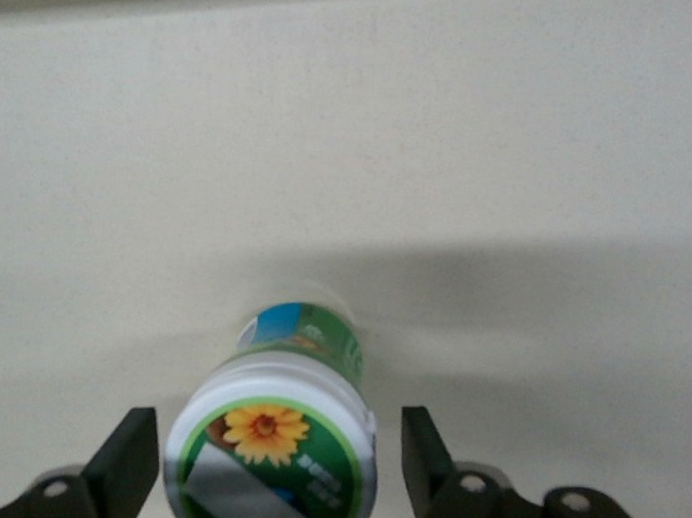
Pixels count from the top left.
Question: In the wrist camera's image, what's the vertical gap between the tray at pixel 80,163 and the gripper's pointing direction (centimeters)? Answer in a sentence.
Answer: You need 7.8 centimetres up.

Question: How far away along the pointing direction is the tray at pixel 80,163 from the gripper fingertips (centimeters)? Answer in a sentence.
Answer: The tray at pixel 80,163 is 6.1 centimetres ahead.

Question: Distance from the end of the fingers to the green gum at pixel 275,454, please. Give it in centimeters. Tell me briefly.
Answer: 3.2 centimetres from the fingertips.

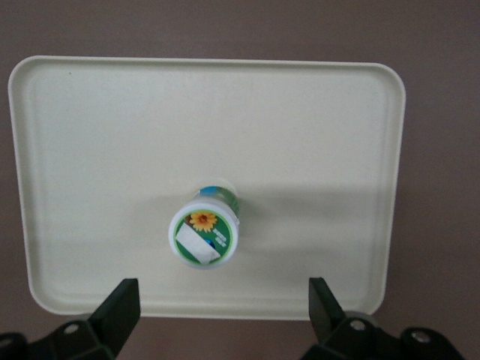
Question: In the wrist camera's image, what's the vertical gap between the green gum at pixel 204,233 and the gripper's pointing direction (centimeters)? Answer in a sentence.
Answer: You need 0.4 centimetres up.

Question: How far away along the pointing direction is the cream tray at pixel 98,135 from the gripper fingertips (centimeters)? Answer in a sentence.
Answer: The cream tray at pixel 98,135 is 15.0 centimetres ahead.

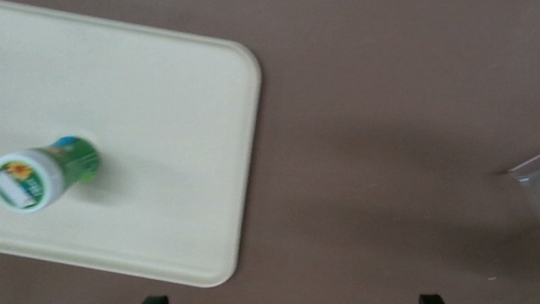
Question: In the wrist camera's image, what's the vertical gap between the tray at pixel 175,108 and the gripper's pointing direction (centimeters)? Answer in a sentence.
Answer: You need 6.2 centimetres up.

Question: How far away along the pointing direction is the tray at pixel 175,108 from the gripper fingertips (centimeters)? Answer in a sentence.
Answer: The tray at pixel 175,108 is 28.3 centimetres ahead.

